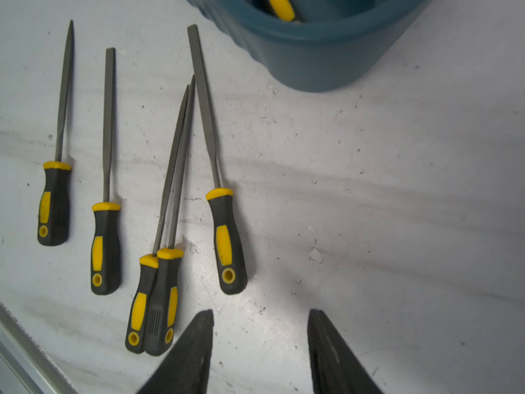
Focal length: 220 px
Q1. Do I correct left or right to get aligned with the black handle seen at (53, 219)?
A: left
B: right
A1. A

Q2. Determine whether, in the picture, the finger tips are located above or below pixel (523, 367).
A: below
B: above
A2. B

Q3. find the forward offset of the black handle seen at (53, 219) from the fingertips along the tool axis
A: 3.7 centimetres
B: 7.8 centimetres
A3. B

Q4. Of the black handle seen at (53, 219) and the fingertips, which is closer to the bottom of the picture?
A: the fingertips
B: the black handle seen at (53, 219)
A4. A

